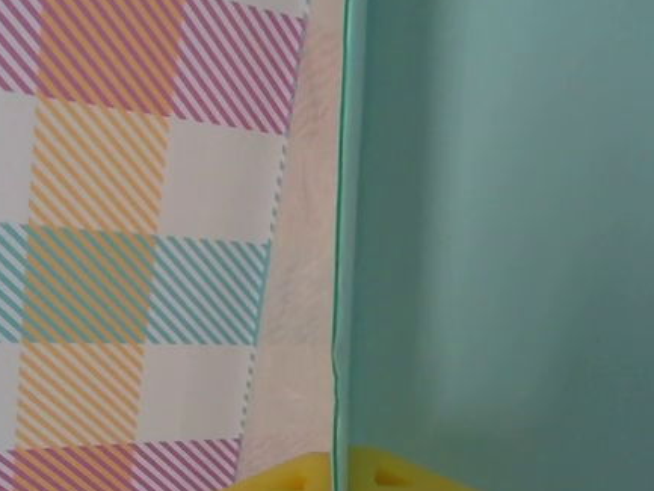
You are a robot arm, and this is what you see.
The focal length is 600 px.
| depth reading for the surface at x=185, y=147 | 17.2 inches |
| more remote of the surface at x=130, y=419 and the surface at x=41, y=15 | The surface at x=130, y=419 |
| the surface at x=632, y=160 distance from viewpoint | 4.7 inches |
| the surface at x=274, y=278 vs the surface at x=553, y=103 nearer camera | The surface at x=553, y=103 |
